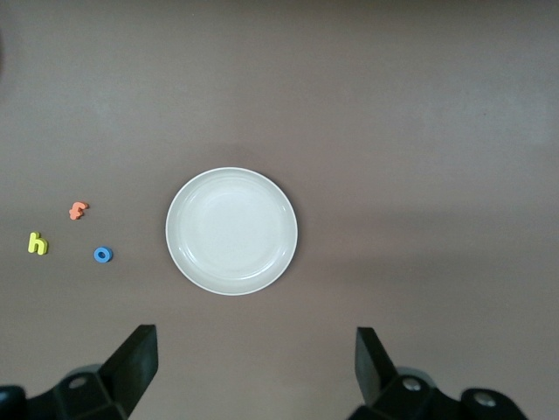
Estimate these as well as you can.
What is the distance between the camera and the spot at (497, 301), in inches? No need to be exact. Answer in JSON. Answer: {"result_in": 22}
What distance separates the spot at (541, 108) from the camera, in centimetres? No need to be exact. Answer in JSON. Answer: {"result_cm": 51}
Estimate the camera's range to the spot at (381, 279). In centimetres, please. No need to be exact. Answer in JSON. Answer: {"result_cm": 55}
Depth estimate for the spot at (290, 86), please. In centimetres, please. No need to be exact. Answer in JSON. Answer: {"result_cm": 50}
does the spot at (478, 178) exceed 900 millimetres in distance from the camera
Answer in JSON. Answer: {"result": false}
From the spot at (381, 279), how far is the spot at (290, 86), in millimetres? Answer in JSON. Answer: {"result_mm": 335}
